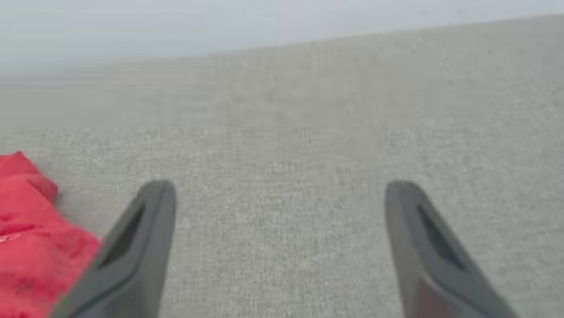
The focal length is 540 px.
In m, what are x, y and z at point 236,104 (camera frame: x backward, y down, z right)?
(-0.380, -0.039, -0.033)

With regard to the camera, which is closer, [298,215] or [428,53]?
[298,215]

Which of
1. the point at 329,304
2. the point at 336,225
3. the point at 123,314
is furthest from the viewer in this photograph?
the point at 336,225

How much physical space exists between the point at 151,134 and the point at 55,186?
7.2 centimetres

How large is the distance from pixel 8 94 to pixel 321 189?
0.965ft

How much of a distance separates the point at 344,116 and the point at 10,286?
0.226 m

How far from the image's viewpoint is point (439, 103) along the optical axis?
0.356m

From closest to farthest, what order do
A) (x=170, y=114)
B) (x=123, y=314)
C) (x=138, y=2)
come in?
(x=123, y=314), (x=170, y=114), (x=138, y=2)

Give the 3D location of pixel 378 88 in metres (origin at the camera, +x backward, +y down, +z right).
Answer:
(-0.379, -0.050, 0.068)

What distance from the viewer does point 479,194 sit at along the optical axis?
0.949 ft

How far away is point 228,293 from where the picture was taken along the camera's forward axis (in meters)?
0.255

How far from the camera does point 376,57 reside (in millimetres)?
418

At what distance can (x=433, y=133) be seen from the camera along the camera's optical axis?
0.332m

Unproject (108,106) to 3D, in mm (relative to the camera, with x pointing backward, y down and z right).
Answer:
(-400, -39, -130)

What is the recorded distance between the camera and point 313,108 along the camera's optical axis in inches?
14.48

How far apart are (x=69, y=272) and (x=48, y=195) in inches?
4.15

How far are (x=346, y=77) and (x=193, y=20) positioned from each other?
0.278 meters

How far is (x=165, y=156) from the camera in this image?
339 millimetres

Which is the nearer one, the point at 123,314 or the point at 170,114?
the point at 123,314

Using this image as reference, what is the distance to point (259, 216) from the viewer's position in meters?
0.290

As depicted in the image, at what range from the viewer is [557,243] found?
261 millimetres

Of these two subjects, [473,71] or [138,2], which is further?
[138,2]

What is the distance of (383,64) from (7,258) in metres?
0.294
